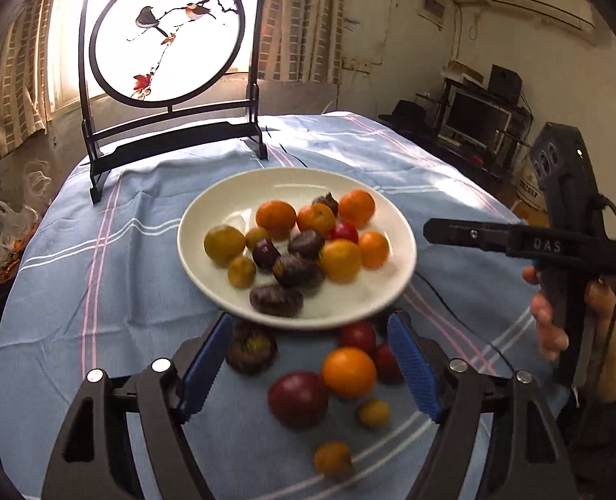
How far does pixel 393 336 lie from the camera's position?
106 millimetres

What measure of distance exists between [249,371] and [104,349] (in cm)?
14.0

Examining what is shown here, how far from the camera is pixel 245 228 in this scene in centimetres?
28.7

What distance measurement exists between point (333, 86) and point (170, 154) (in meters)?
1.03

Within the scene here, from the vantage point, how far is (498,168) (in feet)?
3.09

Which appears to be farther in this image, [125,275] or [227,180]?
[227,180]

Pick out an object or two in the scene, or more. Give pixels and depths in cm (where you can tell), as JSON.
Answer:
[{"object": "monitor", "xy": [476, 118], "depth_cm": 113.2}, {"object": "dark stand", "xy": [166, 44]}, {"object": "white plate", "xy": [214, 211], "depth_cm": 28.7}, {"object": "dark red fruit", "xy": [298, 398], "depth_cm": 13.1}, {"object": "dark mangosteen-like fruit", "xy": [251, 348], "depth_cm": 17.1}]

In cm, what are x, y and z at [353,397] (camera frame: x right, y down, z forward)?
(3.1, 10.2, 15.0)

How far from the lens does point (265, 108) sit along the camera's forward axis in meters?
1.08

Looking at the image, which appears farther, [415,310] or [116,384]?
[415,310]

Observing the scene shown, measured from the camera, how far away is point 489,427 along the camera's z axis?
0.13m

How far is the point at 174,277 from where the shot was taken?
22.8 centimetres

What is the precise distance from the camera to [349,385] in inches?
5.83

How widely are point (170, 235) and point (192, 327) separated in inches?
5.35

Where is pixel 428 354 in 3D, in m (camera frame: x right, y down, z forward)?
(0.044, 0.038, 0.077)

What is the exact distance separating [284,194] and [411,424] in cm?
30.8

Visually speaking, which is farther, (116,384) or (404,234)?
(404,234)

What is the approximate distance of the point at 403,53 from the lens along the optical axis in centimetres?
110.0
